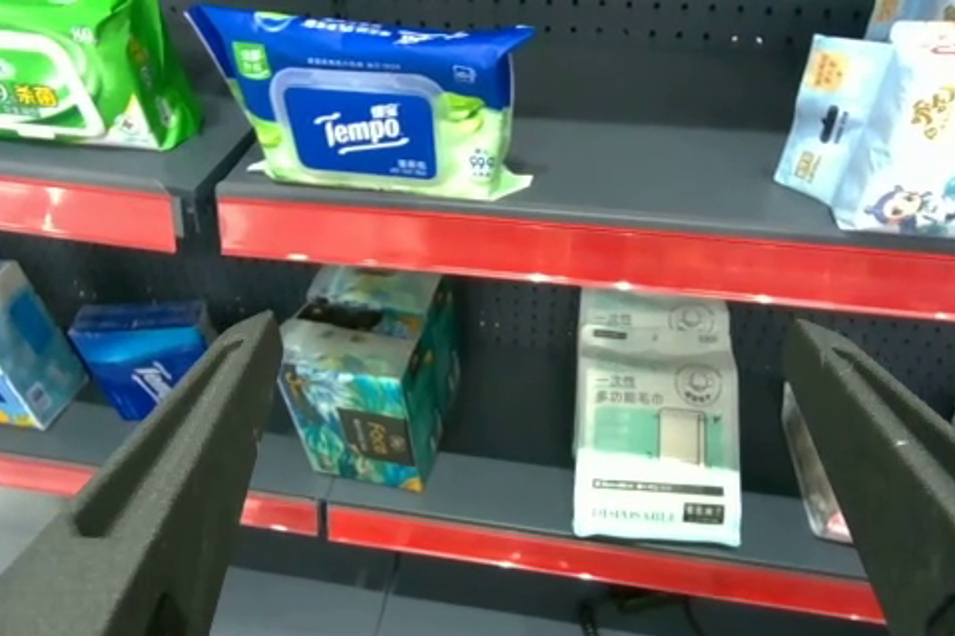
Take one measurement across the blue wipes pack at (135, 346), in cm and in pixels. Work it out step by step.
True size ≈ 14.1 cm
Edge pixels: (95, 374), (202, 302)
Size in the image = √((202 - 95)² + (374 - 302)²) = 129 px
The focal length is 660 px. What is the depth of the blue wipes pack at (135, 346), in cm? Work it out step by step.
Distance from the camera = focal length · true size / size in the image = 660 · 14.1 / 129 = 72.1 cm
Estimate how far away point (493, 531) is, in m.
0.689
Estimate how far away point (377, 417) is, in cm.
63.9
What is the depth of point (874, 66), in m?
0.370
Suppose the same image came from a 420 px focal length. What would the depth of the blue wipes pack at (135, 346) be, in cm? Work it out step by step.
Distance from the camera = focal length · true size / size in the image = 420 · 14.1 / 129 = 45.9 cm
